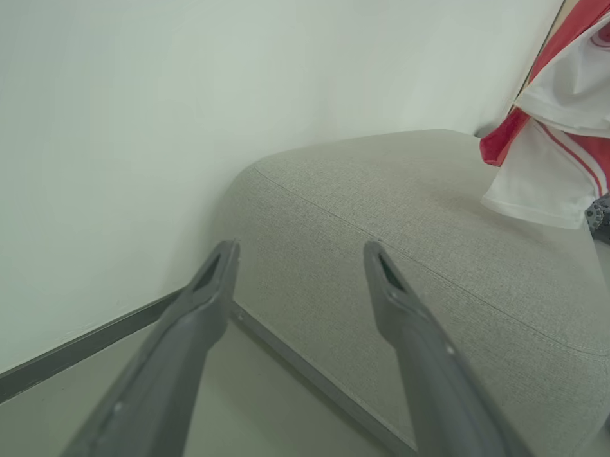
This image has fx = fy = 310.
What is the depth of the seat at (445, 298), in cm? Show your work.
Physical span ≈ 50.7 cm
Endpoints: (251, 165), (608, 411)
Span in pixels = sqrt((608 - 251)^2 + (411 - 165)^2) = 434 px
Distance = focal length * physical span / span in pixels = 310 * 50.7 / 434 = 36.2 cm
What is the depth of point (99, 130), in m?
0.342
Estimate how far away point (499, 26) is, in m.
1.105
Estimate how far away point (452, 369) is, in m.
0.073
